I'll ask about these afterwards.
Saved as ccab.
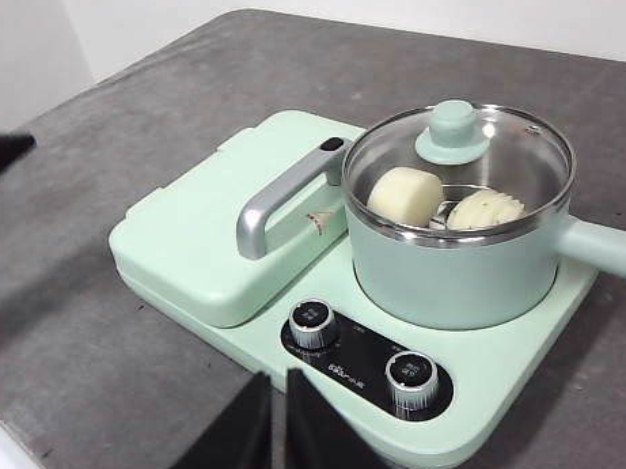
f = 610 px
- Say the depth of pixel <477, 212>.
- approx. 43.2 centimeters
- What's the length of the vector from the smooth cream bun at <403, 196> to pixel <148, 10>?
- approx. 111.5 centimeters
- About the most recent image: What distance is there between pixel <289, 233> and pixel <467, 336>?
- approx. 15.7 centimeters
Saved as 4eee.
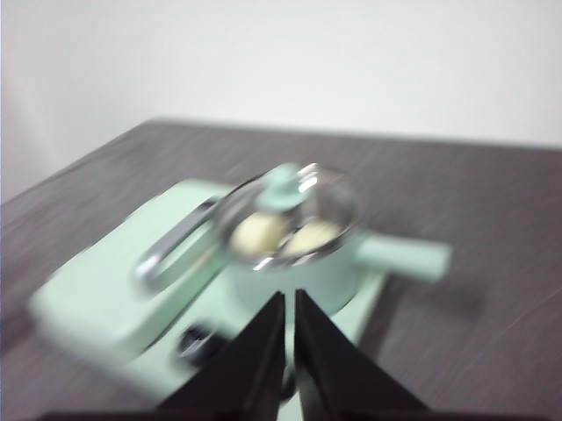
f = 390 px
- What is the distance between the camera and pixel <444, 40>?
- approx. 68.3 centimeters
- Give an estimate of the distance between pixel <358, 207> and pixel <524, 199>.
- approx. 34.2 centimeters
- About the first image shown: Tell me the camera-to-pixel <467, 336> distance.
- approx. 43.6 centimeters
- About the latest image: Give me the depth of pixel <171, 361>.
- approx. 38.7 centimeters
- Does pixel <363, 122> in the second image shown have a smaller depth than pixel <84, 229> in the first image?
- no
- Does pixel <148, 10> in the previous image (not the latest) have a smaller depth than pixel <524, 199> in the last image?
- no
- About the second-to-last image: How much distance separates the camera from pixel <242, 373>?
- approx. 50.6 centimeters
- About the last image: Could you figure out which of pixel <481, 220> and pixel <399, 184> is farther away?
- pixel <399, 184>
